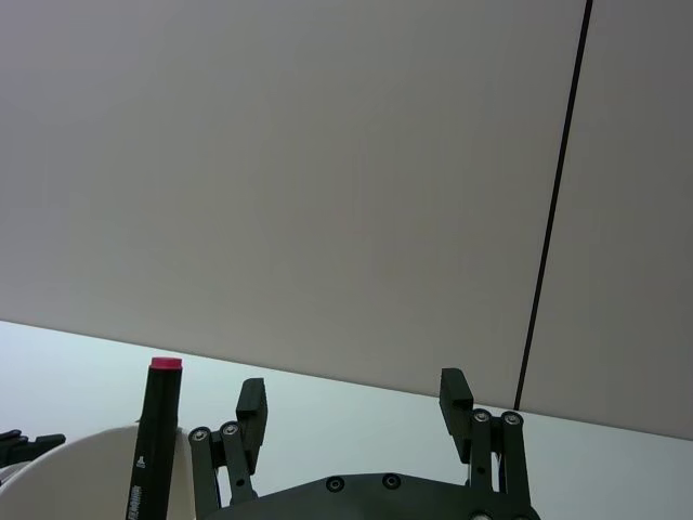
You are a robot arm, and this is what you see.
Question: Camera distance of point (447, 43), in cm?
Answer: That's 31.0cm.

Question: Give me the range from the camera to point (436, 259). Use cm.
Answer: Roughly 37.2cm.

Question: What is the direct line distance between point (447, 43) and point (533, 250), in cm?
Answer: The distance is about 17.4cm.

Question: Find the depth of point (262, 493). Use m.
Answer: 0.330m.

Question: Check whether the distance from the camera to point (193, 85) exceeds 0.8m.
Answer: Nope.

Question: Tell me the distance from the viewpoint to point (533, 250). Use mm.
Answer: Looks like 346mm.

